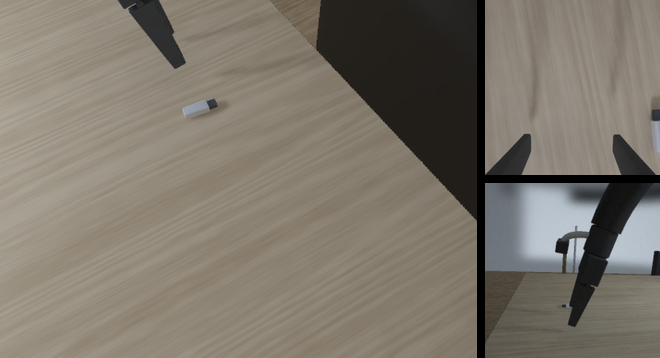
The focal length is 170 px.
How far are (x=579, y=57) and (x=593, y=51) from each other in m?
0.02

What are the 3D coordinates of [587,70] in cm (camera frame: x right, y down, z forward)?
(1.6, -1.8, 18.6)

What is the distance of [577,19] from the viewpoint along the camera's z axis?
0.19m

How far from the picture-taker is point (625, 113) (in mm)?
187

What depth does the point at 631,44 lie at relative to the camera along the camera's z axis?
198 millimetres

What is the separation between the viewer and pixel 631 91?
191 millimetres

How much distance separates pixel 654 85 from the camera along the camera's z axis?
0.20 meters

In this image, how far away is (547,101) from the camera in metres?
0.17

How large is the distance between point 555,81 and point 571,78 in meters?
0.02

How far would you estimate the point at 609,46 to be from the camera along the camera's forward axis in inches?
7.62

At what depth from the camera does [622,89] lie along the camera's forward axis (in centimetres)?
19.0

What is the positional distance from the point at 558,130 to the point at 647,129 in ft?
0.33

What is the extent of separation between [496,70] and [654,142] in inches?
7.15

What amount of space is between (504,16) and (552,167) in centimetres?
16.1

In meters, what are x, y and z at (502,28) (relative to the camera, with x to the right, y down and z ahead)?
(-0.071, -0.060, 0.177)

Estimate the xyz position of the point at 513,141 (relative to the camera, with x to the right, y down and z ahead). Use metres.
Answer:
(-0.056, 0.052, 0.166)

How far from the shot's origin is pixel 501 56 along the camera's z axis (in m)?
0.17
